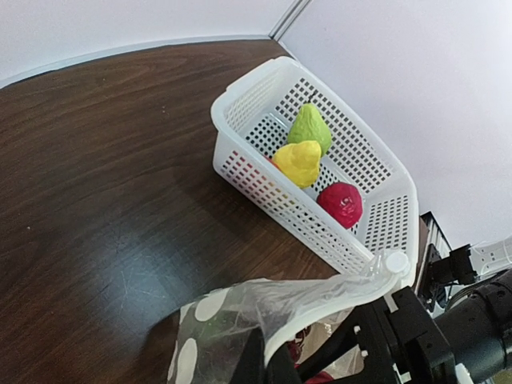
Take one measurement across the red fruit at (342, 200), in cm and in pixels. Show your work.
Actual size ~ 6.5 cm
Endpoints: (327, 187), (360, 216)
Size in pixels = sqrt((360 - 327)**2 + (216 - 187)**2) = 44 px
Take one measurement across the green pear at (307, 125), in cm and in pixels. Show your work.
Actual size ~ 6.1 cm
Endpoints: (295, 121), (331, 135)
Size in pixels = sqrt((331 - 295)**2 + (135 - 121)**2) = 39 px
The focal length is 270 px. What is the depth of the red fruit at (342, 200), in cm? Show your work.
Depth = focal length * actual size / size in pixels = 270 * 6.5 / 44 = 39.9 cm
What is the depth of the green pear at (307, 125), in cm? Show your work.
Depth = focal length * actual size / size in pixels = 270 * 6.1 / 39 = 42.2 cm
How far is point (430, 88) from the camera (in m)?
0.553
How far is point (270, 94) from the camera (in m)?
0.445
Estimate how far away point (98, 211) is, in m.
0.253
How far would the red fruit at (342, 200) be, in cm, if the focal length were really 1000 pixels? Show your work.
Depth = focal length * actual size / size in pixels = 1000 * 6.5 / 44 = 147.7 cm
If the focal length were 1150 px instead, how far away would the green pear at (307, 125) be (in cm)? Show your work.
Depth = focal length * actual size / size in pixels = 1150 * 6.1 / 39 = 179.9 cm
